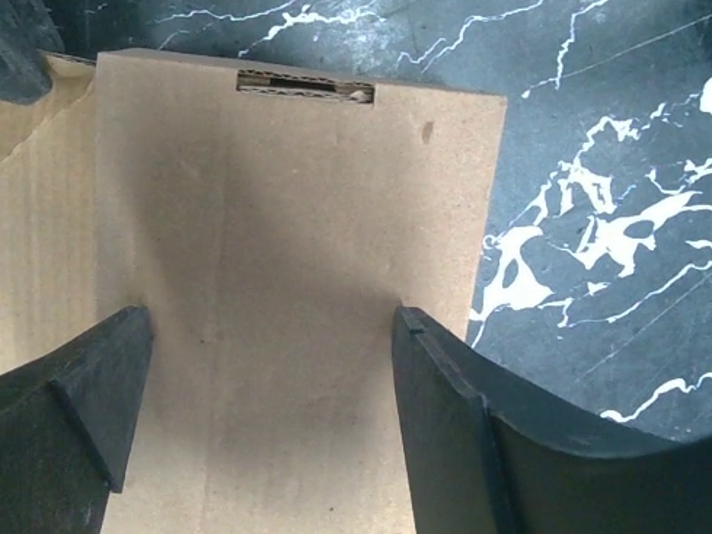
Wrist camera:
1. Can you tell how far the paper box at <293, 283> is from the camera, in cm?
14.8 centimetres.
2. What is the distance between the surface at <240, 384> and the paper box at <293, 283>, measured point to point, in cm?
2.9 centimetres.
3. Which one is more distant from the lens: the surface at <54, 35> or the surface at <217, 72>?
The surface at <54, 35>.
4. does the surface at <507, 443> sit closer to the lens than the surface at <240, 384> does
Yes.
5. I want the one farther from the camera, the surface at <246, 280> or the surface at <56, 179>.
The surface at <56, 179>.
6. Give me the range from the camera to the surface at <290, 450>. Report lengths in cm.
16.1 centimetres.
